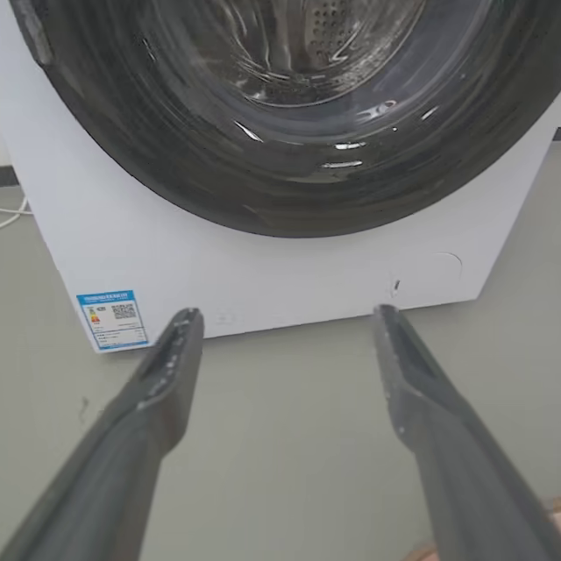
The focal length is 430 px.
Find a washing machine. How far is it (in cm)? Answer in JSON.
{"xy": [279, 141], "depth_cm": 43.5}
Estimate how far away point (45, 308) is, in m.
0.732
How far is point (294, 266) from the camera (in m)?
0.576
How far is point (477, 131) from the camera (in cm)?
43.5
